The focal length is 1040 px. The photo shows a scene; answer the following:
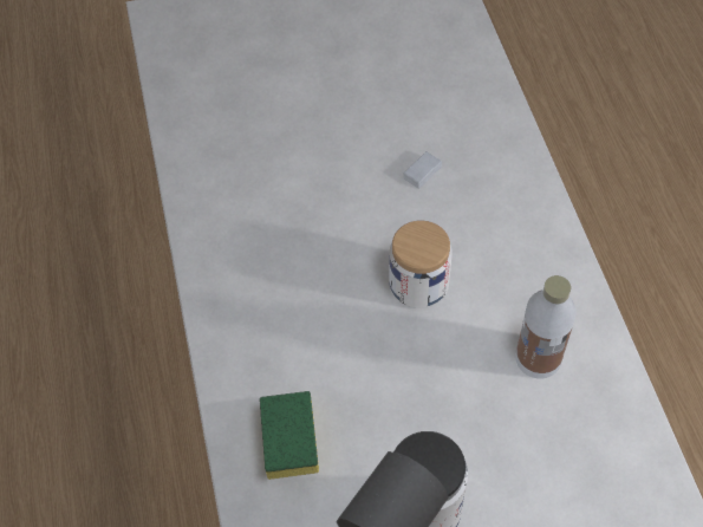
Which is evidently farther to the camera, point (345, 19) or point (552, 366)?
point (345, 19)

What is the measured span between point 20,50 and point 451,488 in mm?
1797

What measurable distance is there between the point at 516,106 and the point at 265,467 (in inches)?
26.10

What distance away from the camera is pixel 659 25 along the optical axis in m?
2.457

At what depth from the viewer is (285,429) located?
1.229 metres

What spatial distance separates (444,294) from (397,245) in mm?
110

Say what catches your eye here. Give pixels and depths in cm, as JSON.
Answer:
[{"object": "sponge", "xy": [288, 435], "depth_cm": 122.5}, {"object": "jar", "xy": [420, 264], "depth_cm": 126.8}, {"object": "bottle", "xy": [546, 329], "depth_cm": 118.5}]

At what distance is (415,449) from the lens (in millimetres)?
1093

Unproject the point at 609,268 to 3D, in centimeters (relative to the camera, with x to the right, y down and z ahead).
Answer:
(52.4, 1.1, 209.3)

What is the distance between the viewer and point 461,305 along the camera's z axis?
134.7cm

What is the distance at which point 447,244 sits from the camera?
1.283 meters

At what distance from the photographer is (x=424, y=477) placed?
0.780m

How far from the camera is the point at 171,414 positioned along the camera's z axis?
1949 mm

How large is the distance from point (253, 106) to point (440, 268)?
0.431 meters

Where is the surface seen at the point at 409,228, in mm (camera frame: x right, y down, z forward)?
(72, -44, 1297)

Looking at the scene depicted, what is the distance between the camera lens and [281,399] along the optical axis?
4.099 ft

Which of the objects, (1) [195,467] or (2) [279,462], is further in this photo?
(1) [195,467]
